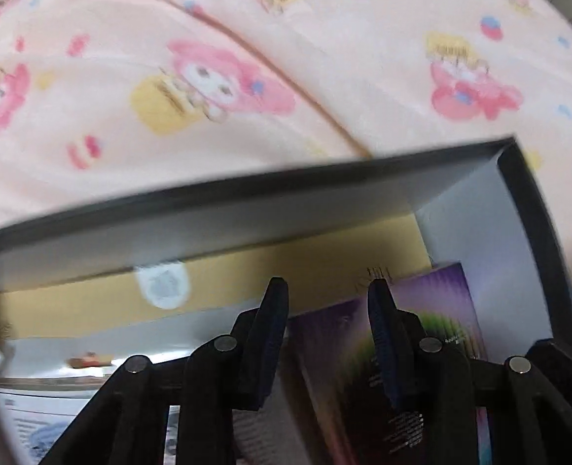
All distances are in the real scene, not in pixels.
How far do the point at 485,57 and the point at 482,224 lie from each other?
0.164 m

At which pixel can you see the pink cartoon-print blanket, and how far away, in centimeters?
(328,37), 18.7 centimeters

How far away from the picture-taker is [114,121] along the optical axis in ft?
0.501

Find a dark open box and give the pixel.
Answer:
[520,204]

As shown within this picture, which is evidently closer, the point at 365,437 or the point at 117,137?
the point at 365,437

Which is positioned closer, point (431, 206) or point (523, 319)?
point (523, 319)

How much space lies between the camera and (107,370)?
0.362 feet

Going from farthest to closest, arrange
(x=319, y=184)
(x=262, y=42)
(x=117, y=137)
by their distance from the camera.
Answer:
(x=262, y=42)
(x=117, y=137)
(x=319, y=184)

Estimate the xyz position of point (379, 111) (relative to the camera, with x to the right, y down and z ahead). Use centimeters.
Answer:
(5.9, -7.8, 17.7)

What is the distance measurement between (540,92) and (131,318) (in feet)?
1.080

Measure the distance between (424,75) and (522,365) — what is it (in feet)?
0.654

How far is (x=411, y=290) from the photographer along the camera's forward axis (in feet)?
0.458

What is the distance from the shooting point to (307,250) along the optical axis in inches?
6.05

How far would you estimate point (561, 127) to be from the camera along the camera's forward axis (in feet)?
0.519

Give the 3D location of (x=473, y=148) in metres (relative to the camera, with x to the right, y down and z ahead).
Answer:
(0.071, -0.032, 0.097)

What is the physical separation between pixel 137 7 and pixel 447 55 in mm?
255

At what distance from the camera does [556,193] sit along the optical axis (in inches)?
6.10

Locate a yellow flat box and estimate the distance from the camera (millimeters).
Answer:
(278, 268), 148 millimeters

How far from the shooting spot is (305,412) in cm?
11.8

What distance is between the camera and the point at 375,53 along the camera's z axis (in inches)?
7.28
